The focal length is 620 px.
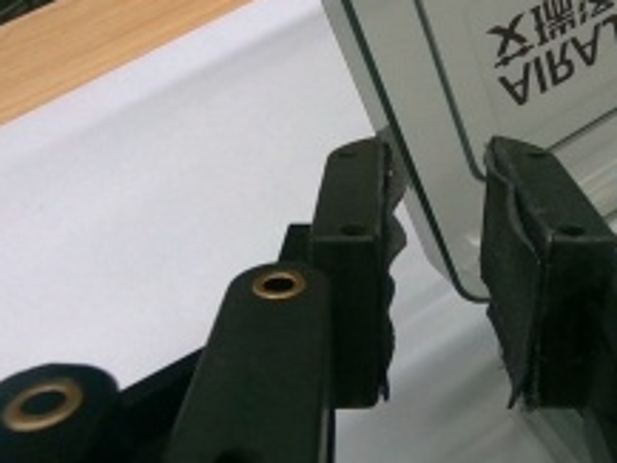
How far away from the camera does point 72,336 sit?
0.549ft

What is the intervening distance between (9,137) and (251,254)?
0.345 ft

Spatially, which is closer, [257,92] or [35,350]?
[35,350]

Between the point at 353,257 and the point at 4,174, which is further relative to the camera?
the point at 4,174

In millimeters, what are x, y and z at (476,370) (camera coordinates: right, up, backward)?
(37, -31, -133)

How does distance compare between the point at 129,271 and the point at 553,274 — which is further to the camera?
the point at 129,271

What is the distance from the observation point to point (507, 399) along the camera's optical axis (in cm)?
12.8

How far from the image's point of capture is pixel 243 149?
190mm

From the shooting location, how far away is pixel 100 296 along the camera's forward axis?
17.2 centimetres

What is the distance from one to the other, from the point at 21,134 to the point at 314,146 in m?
0.103

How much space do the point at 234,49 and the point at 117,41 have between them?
0.078 meters

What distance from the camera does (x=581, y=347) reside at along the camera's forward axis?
8.2 centimetres

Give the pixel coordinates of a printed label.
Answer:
(555,49)

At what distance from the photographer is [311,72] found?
20.1 cm

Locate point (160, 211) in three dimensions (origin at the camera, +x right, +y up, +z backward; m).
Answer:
(-0.041, 0.006, -0.184)

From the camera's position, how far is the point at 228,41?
0.725 feet

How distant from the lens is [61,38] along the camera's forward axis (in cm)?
28.3
